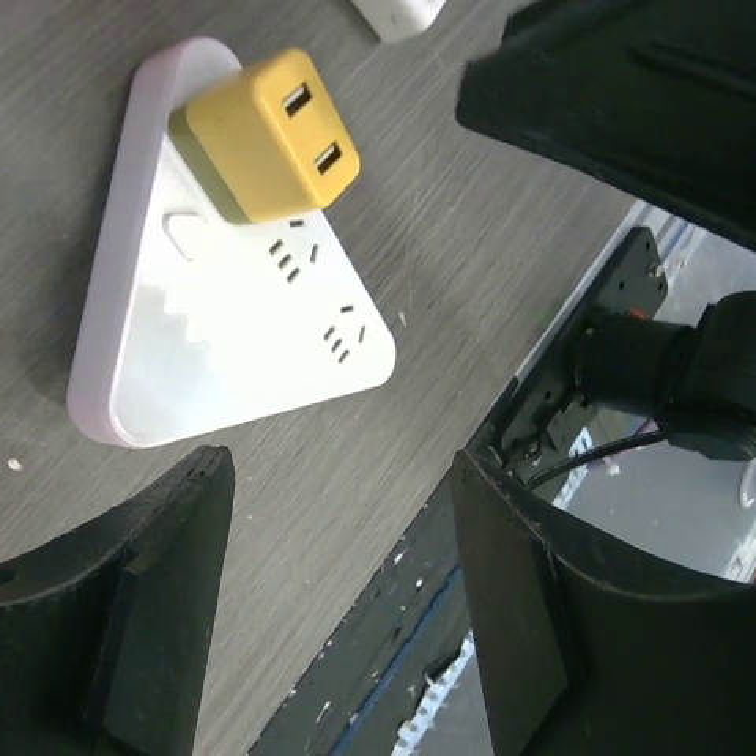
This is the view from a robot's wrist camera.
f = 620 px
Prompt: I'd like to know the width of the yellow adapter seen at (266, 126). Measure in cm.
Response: 3.9 cm.

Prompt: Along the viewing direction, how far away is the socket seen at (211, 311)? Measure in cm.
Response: 20.5 cm.

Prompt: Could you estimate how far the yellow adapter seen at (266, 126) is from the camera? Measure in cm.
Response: 16.5 cm.

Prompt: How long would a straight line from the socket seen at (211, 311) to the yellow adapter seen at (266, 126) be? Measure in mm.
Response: 65 mm.

